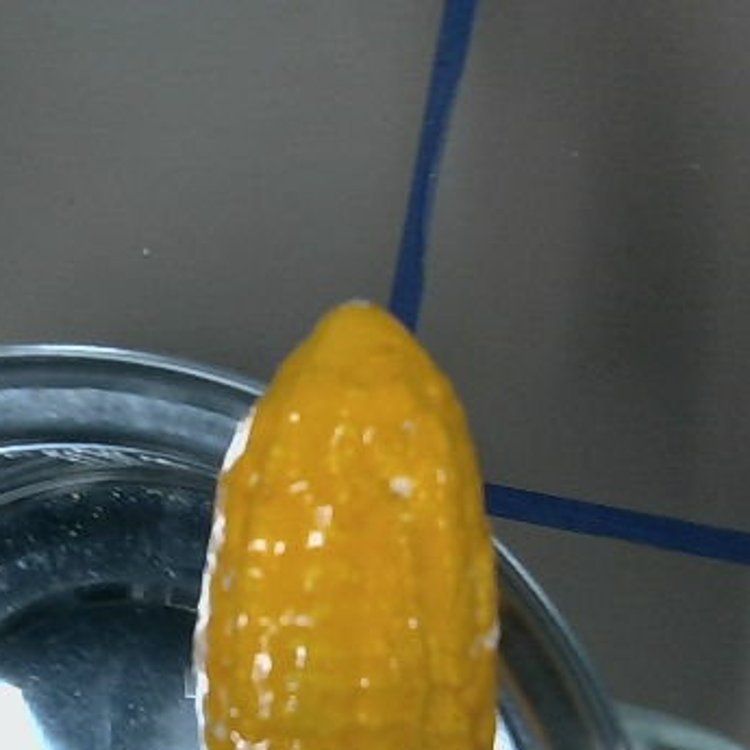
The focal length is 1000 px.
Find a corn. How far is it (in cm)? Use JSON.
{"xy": [344, 642], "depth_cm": 12.6}
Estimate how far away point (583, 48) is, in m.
0.316
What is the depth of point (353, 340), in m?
0.143
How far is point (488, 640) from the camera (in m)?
0.138
